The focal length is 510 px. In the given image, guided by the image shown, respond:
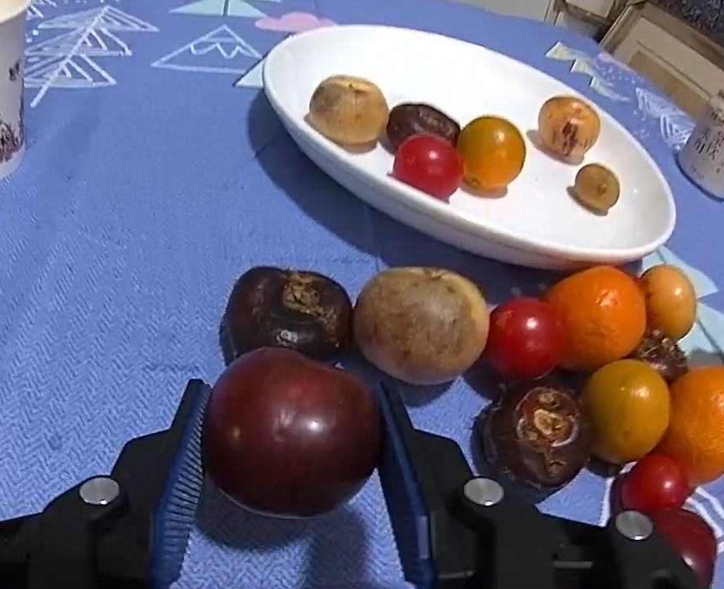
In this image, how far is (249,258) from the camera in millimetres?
203

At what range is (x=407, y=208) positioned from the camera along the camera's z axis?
20.2 centimetres

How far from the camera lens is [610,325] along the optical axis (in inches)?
6.97

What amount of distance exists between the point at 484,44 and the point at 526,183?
287 mm

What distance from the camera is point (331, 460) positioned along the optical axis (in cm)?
9.9

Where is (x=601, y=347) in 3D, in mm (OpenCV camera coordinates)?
(91, 20, 178)

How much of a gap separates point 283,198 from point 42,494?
16.4 cm

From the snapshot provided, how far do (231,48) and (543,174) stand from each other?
0.24m

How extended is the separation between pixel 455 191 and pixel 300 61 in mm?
136

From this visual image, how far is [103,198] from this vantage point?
0.20 meters

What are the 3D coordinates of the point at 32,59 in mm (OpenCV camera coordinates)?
(-231, -168, 282)

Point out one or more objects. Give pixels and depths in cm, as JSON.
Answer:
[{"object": "dark red plum", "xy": [292, 433], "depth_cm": 9.7}, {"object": "red fruit", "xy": [690, 541], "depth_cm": 11.9}]

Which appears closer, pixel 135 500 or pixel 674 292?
pixel 135 500

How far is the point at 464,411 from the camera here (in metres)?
0.18

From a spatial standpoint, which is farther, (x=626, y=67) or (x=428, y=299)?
(x=626, y=67)

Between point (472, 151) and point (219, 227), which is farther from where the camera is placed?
point (472, 151)

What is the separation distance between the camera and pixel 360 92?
0.795ft

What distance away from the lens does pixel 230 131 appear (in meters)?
0.26
